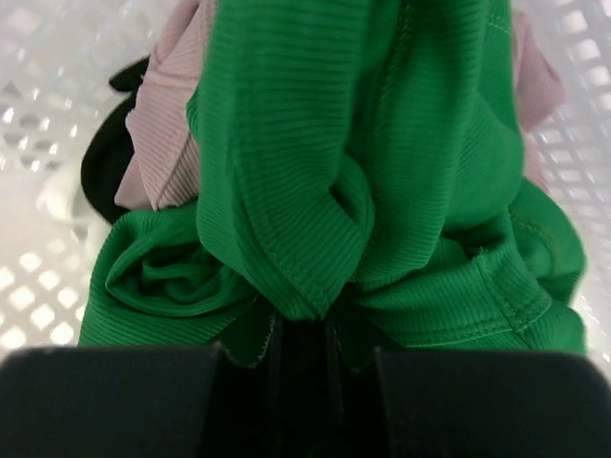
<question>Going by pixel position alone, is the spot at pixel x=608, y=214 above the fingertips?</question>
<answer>yes</answer>
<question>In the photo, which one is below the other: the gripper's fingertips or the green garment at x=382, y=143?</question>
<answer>the gripper's fingertips</answer>
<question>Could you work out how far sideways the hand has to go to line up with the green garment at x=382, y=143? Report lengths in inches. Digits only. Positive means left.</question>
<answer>-0.8</answer>
